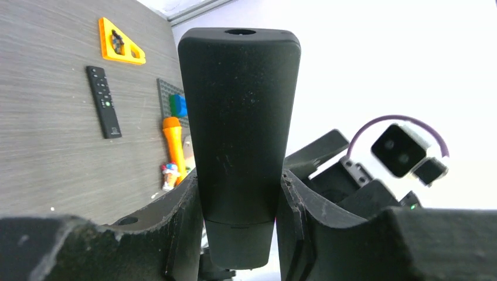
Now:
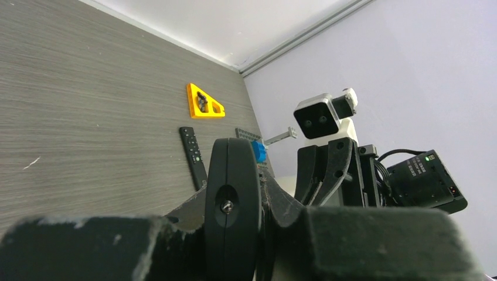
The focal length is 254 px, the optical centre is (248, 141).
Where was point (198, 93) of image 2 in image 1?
[113, 31]
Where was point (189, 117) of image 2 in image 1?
[100, 57]
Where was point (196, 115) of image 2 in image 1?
[109, 55]
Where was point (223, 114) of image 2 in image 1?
[143, 60]
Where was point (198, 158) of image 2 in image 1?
[108, 103]
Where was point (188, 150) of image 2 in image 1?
[96, 92]
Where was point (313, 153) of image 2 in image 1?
moved
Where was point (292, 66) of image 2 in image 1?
[224, 22]
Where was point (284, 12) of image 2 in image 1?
out of view
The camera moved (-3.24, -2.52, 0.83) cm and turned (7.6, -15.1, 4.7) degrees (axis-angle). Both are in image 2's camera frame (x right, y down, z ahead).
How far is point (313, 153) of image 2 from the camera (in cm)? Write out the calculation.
Match in image 1: it moved, so can't triangulate
Estimated depth ≈ 25.8 cm
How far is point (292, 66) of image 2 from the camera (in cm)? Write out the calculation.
Match in image 1: (224, 22)
Lens distortion: small
With the camera's turn undone = (224, 22) rotated by (-7.6, 15.1, -4.7) degrees = (283, 60)
Shift in x = 283 - 292 = -9 px, too small to triangulate
Estimated depth ≈ 91.2 cm
